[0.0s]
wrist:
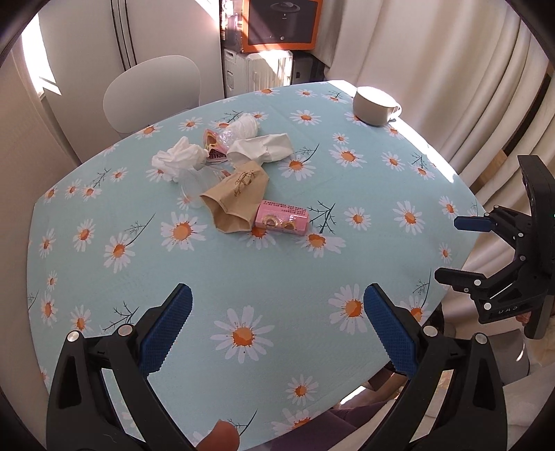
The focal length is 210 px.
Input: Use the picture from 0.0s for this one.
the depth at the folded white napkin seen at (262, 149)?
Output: 30.5cm.
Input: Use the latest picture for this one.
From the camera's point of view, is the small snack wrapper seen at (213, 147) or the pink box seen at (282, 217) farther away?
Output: The small snack wrapper.
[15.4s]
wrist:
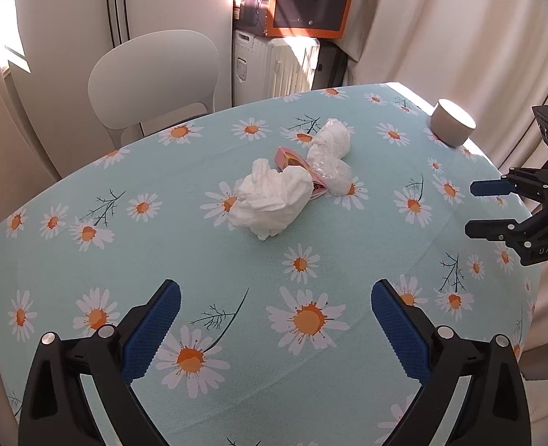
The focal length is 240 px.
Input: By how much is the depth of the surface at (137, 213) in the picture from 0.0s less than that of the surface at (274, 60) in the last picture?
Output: 50.2cm.
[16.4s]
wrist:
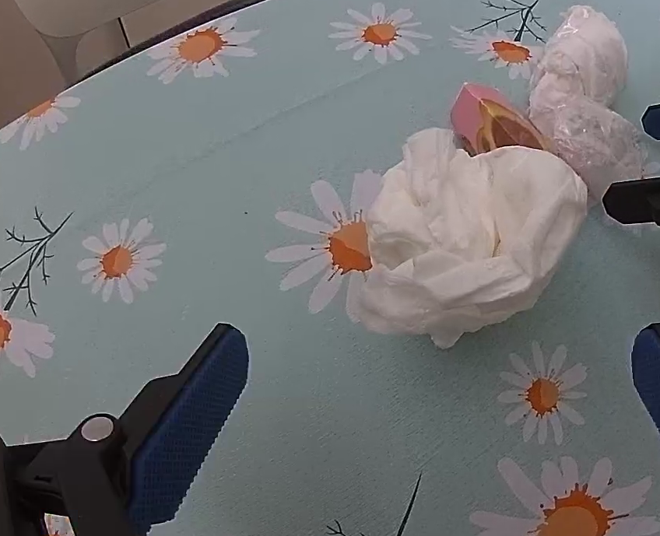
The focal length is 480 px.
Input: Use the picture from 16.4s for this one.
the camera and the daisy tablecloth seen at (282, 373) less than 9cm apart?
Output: No.
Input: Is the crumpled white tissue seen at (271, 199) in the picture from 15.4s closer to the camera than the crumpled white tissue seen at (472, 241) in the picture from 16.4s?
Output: No.
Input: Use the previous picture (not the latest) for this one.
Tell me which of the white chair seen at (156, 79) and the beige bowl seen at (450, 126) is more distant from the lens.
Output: The white chair.
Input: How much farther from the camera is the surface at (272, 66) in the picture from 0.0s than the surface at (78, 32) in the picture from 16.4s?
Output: 30.3cm.
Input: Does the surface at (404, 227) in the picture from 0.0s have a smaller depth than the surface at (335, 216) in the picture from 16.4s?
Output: No.
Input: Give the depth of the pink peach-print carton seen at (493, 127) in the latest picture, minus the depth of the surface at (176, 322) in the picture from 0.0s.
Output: 8.7cm.
